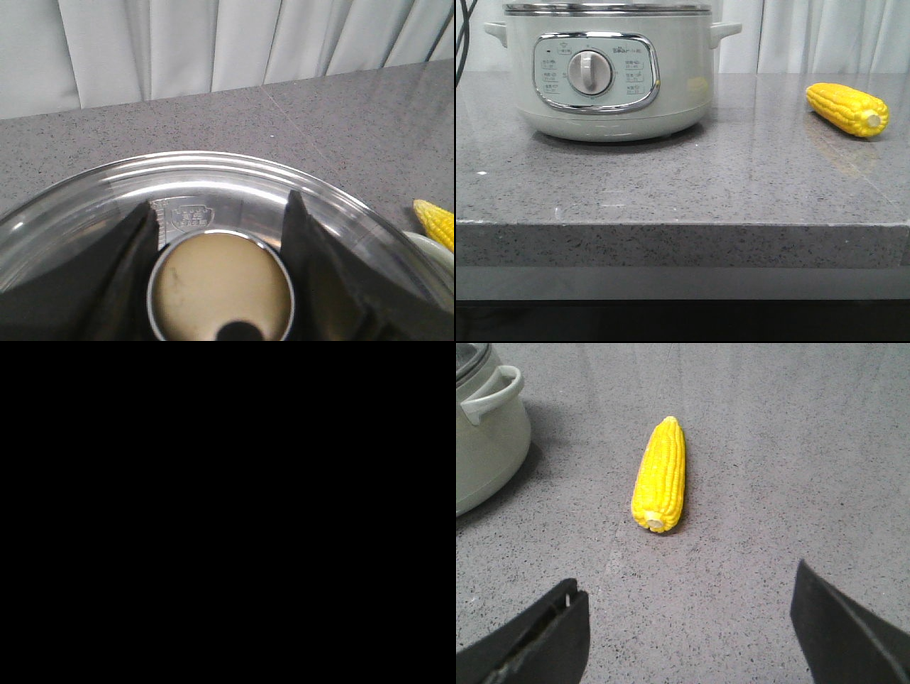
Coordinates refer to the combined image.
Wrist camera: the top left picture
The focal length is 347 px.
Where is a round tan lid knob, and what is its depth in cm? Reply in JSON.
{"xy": [220, 291], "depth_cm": 9.4}
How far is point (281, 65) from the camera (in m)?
0.573
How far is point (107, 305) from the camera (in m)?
0.074
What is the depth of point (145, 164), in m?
0.210
